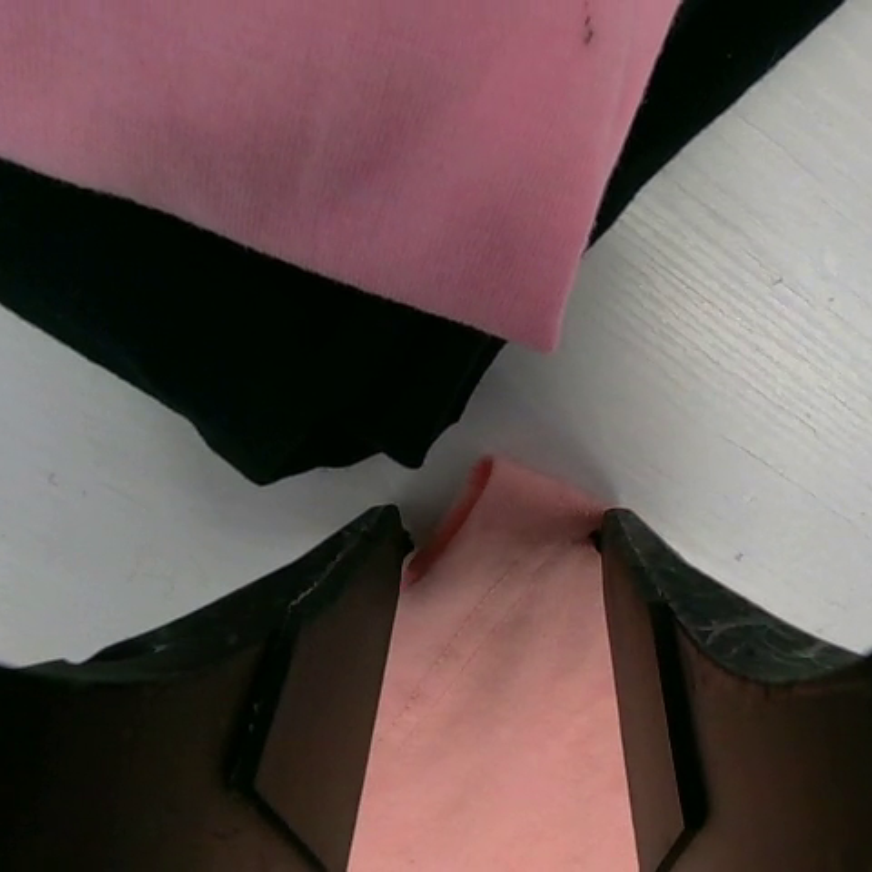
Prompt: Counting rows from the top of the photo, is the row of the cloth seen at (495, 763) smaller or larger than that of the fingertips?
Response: The row number is larger for the cloth seen at (495, 763).

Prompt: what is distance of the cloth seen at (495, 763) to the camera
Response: The distance from the camera to the cloth seen at (495, 763) comes out to 17 cm.

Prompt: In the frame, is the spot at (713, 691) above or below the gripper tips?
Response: In the frame, the spot at (713, 691) is below the gripper tips.

